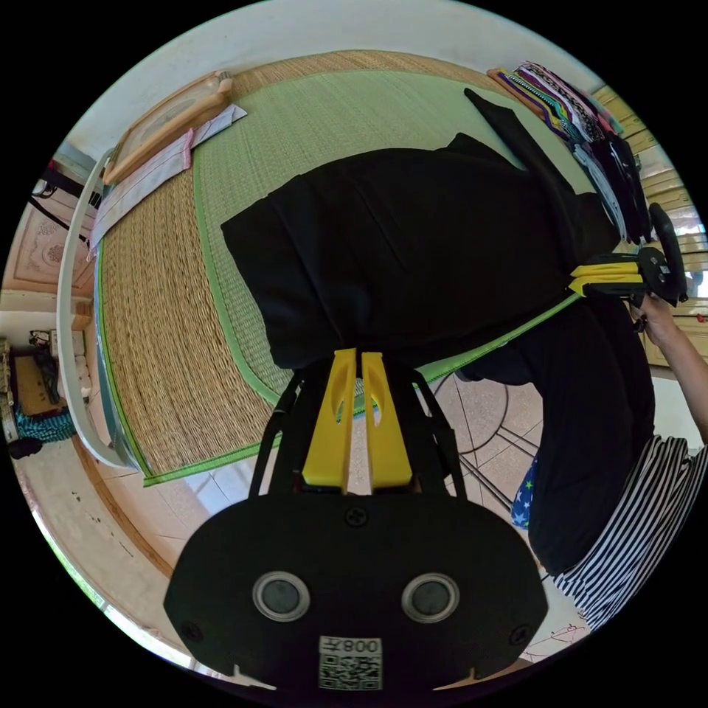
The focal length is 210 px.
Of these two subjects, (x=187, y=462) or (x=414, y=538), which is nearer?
(x=414, y=538)

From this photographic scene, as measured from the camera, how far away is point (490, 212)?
0.244 metres

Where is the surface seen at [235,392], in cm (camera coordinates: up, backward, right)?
(-4.3, -25.7, -17.0)

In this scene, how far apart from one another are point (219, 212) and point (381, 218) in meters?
0.258

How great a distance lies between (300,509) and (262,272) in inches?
9.71

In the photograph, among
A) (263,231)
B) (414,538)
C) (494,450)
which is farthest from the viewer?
(494,450)

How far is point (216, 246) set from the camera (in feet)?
0.784

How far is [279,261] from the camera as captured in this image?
8.63 inches

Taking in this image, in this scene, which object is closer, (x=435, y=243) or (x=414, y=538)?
(x=414, y=538)

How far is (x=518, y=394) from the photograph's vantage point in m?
1.038

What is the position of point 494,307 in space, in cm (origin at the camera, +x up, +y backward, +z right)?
(7.4, -24.4, 18.8)

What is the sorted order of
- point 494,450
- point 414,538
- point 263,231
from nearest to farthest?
1. point 414,538
2. point 263,231
3. point 494,450

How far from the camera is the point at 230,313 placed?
24.8 cm

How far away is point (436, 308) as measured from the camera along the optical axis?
0.239 meters

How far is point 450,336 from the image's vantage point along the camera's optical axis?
244 millimetres

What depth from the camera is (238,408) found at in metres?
0.258

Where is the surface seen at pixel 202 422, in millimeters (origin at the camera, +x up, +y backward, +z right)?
(-93, -254, -236)

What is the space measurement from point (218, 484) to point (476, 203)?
5.483 ft

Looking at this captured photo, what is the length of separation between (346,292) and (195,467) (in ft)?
1.199

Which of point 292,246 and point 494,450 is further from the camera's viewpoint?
point 494,450

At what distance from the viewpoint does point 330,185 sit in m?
0.219

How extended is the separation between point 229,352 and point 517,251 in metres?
0.464

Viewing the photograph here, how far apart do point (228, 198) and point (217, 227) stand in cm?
5.7
